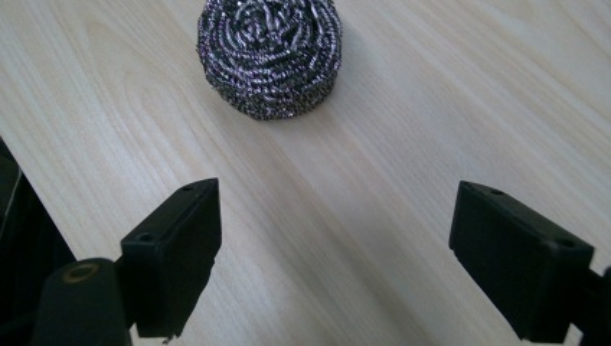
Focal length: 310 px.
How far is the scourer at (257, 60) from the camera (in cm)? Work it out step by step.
Actual span ≈ 5.4 cm
Endpoints: (201, 60), (340, 60)
Span in the image = 340 - 201 = 139 px
Depth = focal length * actual span / span in the image = 310 * 5.4 / 139 = 12.0 cm
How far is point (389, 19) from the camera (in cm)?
15.2
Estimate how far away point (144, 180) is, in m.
0.15
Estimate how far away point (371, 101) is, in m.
0.15
